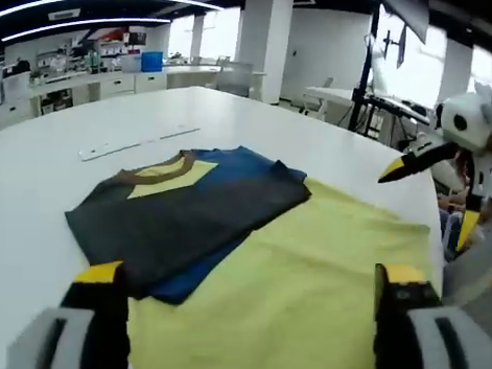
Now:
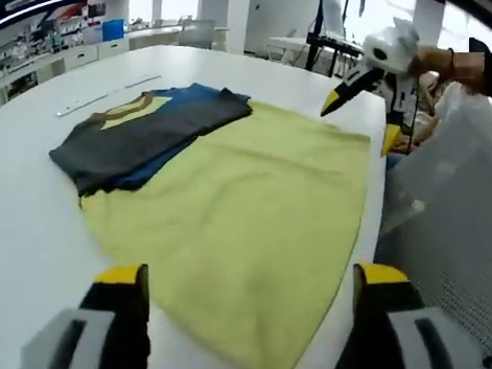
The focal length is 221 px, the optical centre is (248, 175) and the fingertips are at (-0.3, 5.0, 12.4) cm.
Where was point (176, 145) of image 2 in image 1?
[224, 244]
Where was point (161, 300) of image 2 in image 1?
out of view
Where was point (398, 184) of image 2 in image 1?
[457, 286]
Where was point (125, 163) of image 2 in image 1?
[162, 261]
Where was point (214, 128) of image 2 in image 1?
[269, 219]
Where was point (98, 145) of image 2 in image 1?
[126, 223]
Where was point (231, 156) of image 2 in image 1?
[291, 264]
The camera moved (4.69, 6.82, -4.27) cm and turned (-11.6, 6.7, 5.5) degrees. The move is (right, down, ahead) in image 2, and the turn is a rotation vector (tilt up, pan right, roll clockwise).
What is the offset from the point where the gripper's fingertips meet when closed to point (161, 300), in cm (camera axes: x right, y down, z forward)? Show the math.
Same point in image 1: out of view, so can't triangulate
Estimated depth ≈ 13.3 cm
Right of the camera ≈ -6.4 cm
Down from the camera ≈ 9.1 cm
Offset = (right, down, depth) - fingertips = (-6.4, 9.1, 13.3) - (-0.3, 5.0, 12.4) = (-6.1, 4.1, 0.9) cm
Would closing now pinch that exact spot? no
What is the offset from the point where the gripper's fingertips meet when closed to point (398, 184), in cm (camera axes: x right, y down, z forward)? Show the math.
Same point in image 1: (457, 286)
Lens distortion: too large to triangulate
Estimated depth ≈ 25.5 cm
Right of the camera ≈ 20.8 cm
Down from the camera ≈ 1.2 cm
Offset = (right, down, depth) - fingertips = (20.8, 1.2, 25.5) - (-0.3, 5.0, 12.4) = (21.1, -3.8, 13.1) cm
Would closing now pinch that exact spot? no
